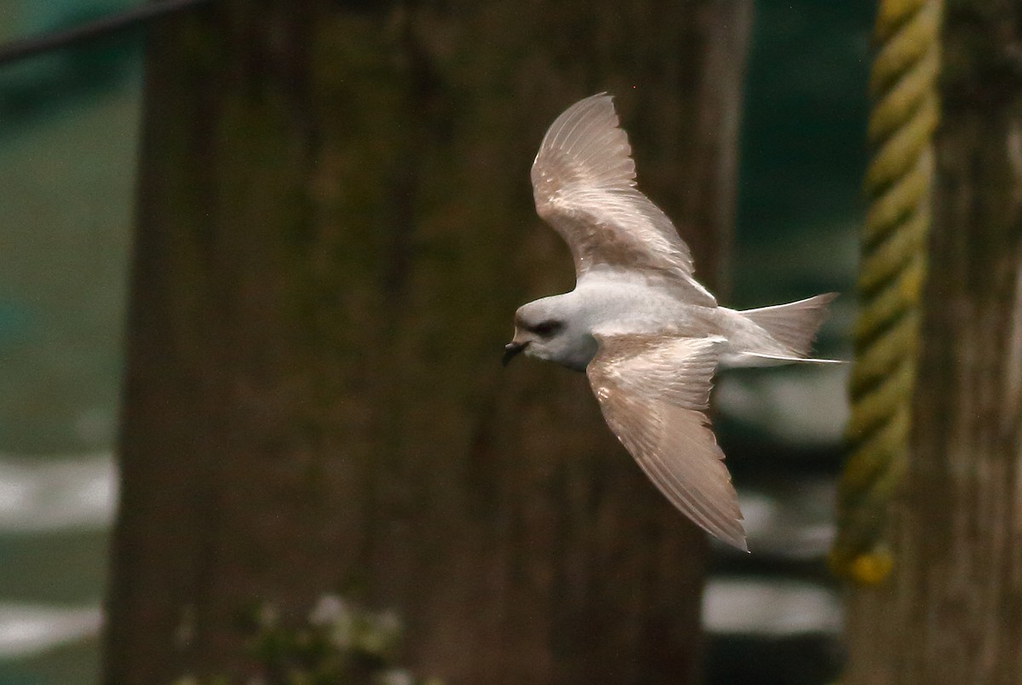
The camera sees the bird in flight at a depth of 115.6cm.
